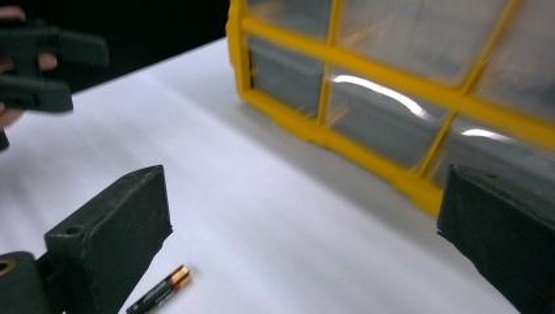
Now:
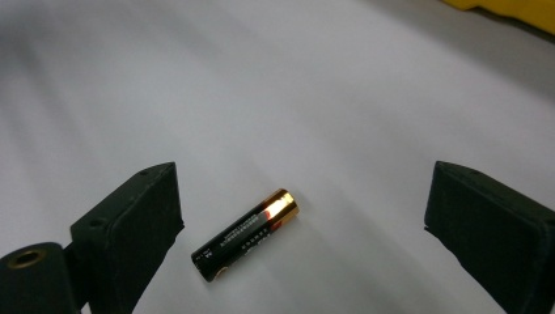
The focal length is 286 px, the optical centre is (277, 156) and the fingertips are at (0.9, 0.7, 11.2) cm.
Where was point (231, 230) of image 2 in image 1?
[149, 292]
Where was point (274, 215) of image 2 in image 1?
[175, 281]
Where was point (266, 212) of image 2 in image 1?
[171, 279]
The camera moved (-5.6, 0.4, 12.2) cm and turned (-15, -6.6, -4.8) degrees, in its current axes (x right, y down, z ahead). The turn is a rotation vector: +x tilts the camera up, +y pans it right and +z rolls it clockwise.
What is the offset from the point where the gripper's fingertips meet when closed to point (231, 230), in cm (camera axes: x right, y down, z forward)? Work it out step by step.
Match in image 1: (149, 292)
Lens distortion: small
Without the rotation = (149, 292) rotated by (15, 6.6, 4.8) degrees = (188, 197)
Disparity in x = 188 - 231 = -43 px
Pixels from centre = 188 - 277 = -89 px
Depth = (focal length * move right - pixels from centre * move ahead) / disparity = (286 * (-5.6) - (-89) * 12.2) / (-43) = (-1601.6 - (-1085.8)) / (-43) = -515.8 / (-43) = 12.0 cm
Right of the camera = (x - centre x) * depth / focal length = (231 - 277) * 12.0 / 286 = -1.9 cm
Down from the camera = (y - centre y) * depth / focal length = (230 - 156) * 12.0 / 286 = 3.1 cm
From the fingertips = (right, down, depth) - fingertips = (-1.9, 3.1, 12.0) - (0.9, 0.7, 11.2) = (-2.8, 2.4, 0.8) cm
Between the fingers? no
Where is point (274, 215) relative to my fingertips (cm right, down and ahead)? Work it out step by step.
Match in image 1: (175, 281)
Lens distortion: small
Without the rotation = (175, 281) rotated by (15, 6.6, 4.8) degrees = (211, 190)
Disparity in x = 211 - 274 = -63 px
Pixels from centre = 211 - 277 = -66 px
Depth = (focal length * move right - pixels from centre * move ahead) / disparity = (286 * (-5.6) - (-66) * 12.2) / (-63) = (-1601.6 - (-805.2)) / (-63) = -796.4 / (-63) = 12.6 cm
Right of the camera = (x - centre x) * depth / focal length = (274 - 277) * 12.6 / 286 = -0.1 cm
Down from the camera = (y - centre y) * depth / focal length = (215 - 156) * 12.6 / 286 = 2.6 cm
From the fingertips = (right, down, depth) - fingertips = (-0.1, 2.6, 12.6) - (0.9, 0.7, 11.2) = (-1.0, 1.9, 1.4) cm
Between the fingers? no
